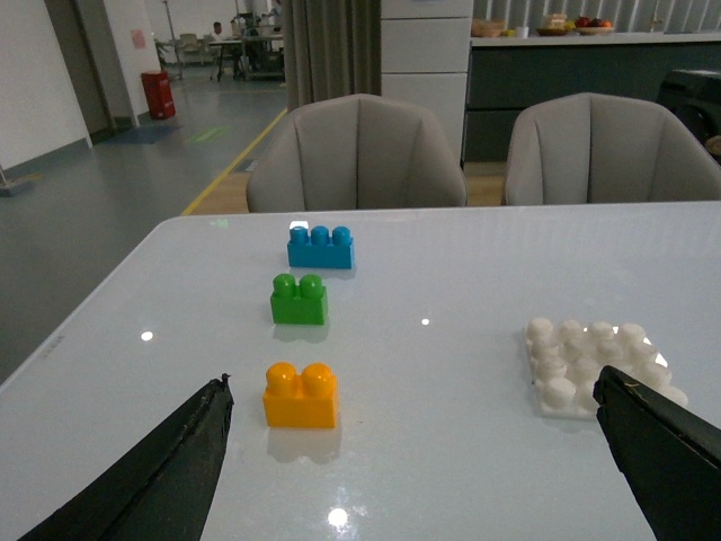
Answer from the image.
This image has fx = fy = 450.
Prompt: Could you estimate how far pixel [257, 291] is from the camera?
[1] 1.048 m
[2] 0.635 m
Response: [2] 0.635 m

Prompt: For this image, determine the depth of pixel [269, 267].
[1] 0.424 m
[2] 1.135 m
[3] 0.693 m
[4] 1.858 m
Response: [3] 0.693 m

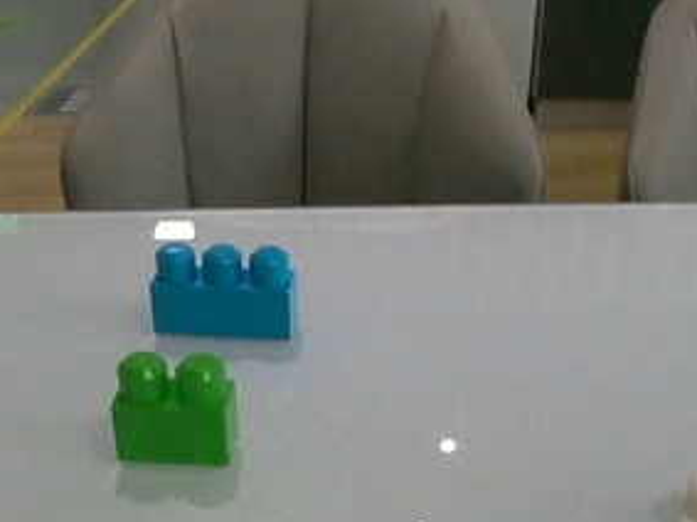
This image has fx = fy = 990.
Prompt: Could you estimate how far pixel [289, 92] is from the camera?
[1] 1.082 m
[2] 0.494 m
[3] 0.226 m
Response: [1] 1.082 m

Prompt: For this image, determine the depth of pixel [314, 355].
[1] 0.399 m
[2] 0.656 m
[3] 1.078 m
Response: [2] 0.656 m

